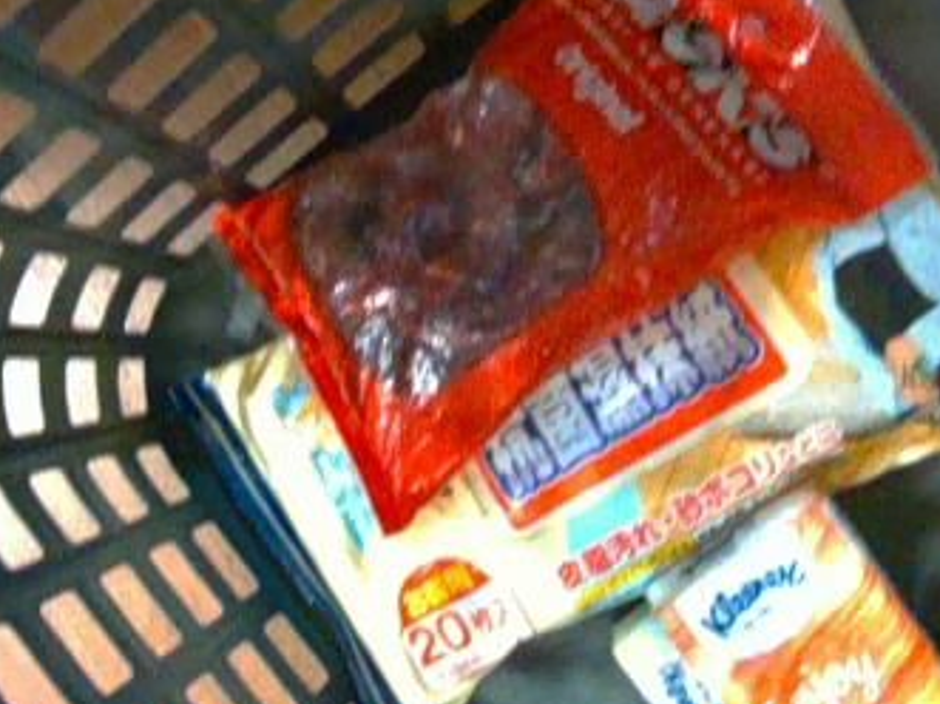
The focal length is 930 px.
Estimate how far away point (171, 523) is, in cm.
26.6
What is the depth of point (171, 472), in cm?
27.9
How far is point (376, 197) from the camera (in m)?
0.244
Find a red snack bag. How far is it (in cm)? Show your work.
Pixel: (660, 123)
Opposite edges: (301, 358), (815, 13)
Apparent span = √((815 − 301)² + (358 − 13)²) = 619 px
Actual span ≈ 15.9 cm
Depth = focal length × actual span ÷ apparent span = 930 × 15.9 ÷ 619 = 23.9 cm
